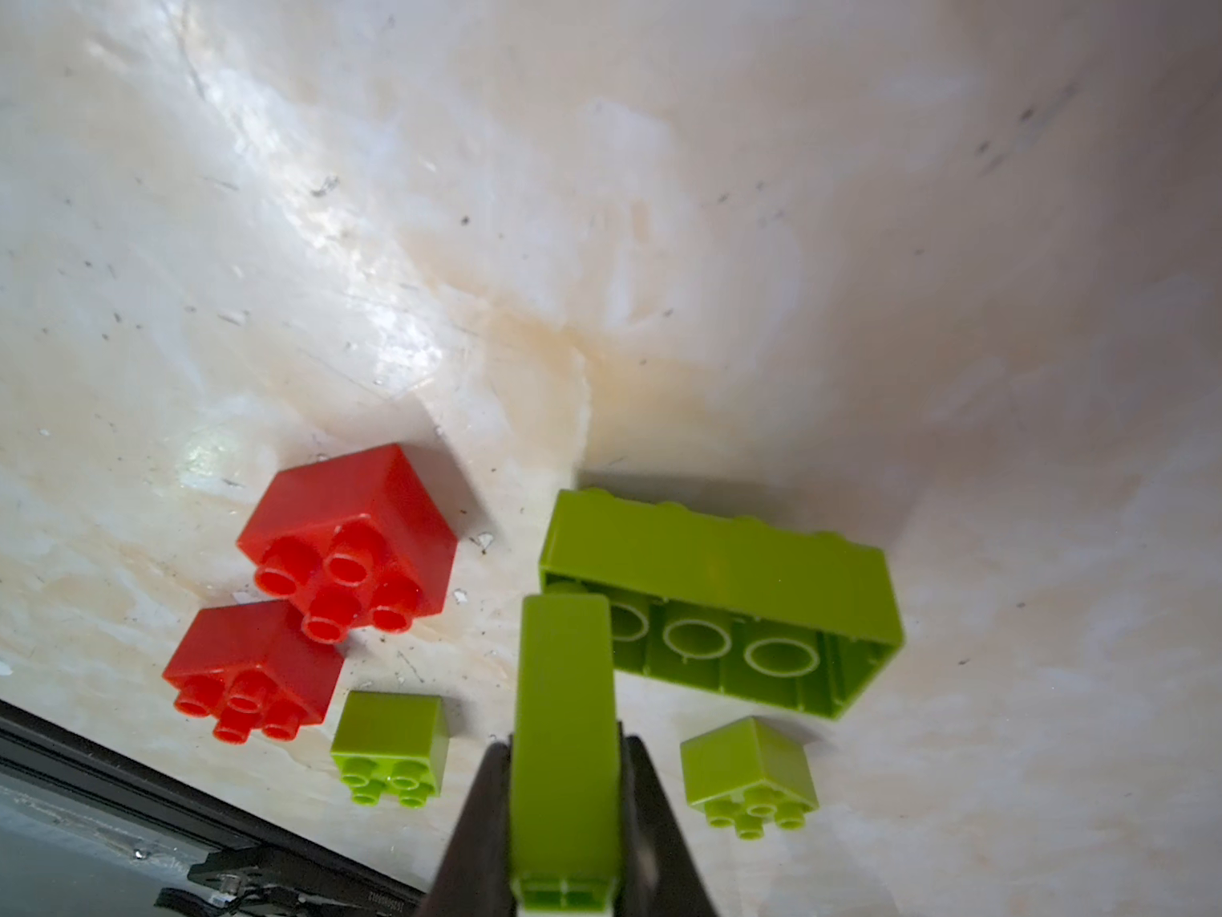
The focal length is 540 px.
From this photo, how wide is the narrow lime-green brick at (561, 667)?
1.5 cm

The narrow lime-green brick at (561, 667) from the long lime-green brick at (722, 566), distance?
3.7 cm

